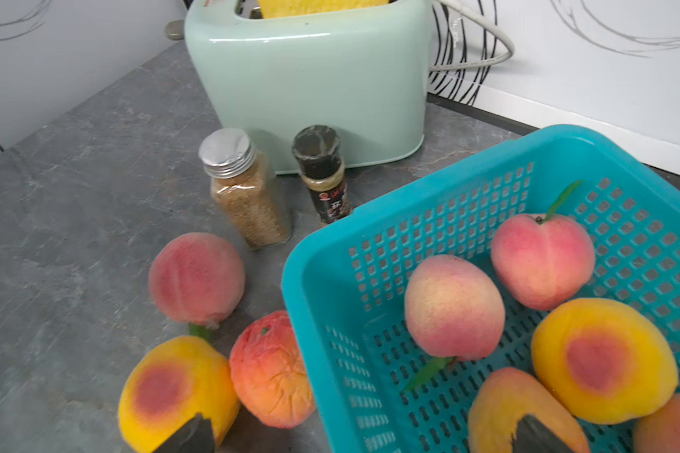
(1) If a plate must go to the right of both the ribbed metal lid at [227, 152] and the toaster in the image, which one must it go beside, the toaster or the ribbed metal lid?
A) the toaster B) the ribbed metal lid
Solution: A)
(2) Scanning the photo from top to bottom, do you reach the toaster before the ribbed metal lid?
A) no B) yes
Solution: B)
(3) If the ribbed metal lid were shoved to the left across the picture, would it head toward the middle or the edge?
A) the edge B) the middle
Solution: A)
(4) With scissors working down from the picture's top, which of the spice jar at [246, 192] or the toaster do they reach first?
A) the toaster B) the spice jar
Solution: A)
